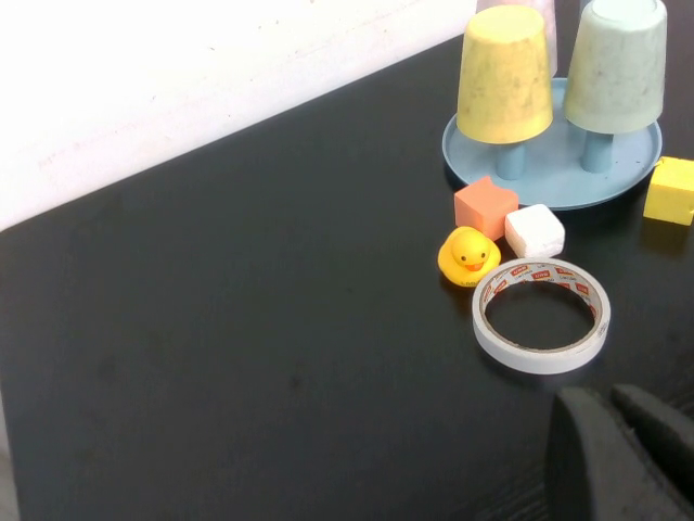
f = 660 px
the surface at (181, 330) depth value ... 517 mm
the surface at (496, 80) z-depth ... 504 mm
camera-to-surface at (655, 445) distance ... 95 mm
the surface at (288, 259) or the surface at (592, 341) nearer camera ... the surface at (592, 341)
